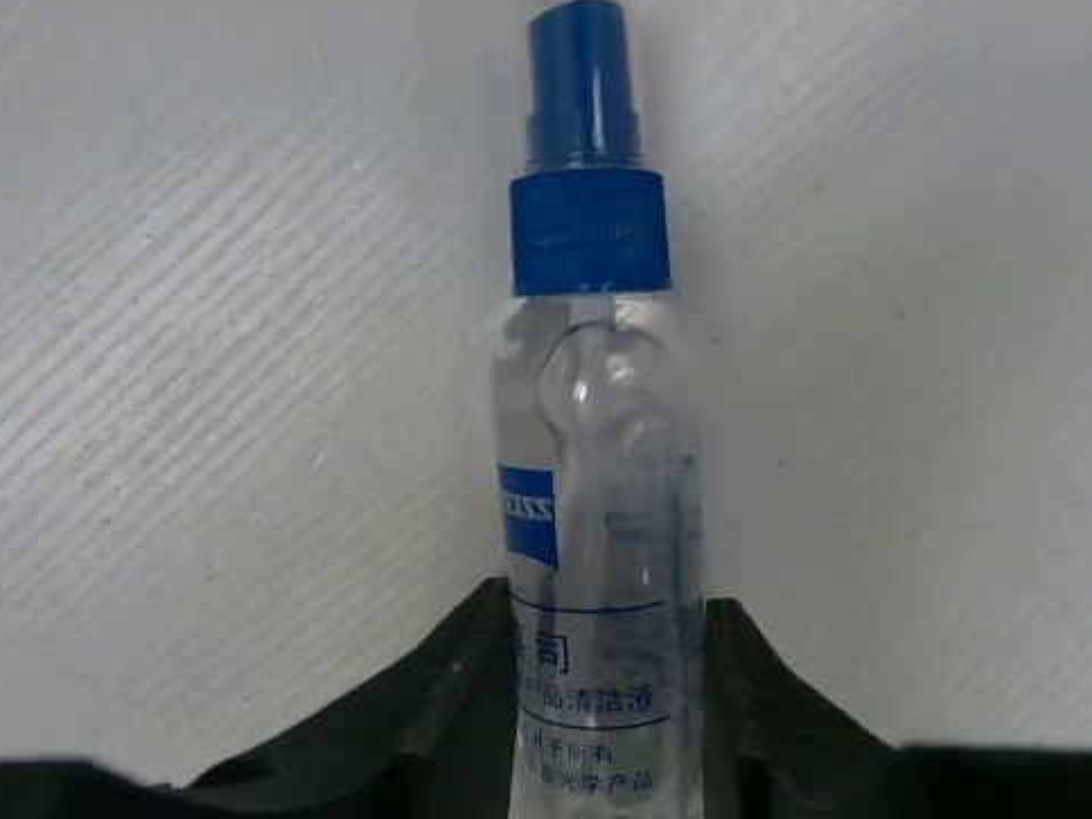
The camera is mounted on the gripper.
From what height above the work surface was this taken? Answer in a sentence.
The lens's height over the work surface is 14.3cm.
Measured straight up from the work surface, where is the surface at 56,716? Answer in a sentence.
Relative to the work surface, the height of the surface at 56,716 is 0.0cm.
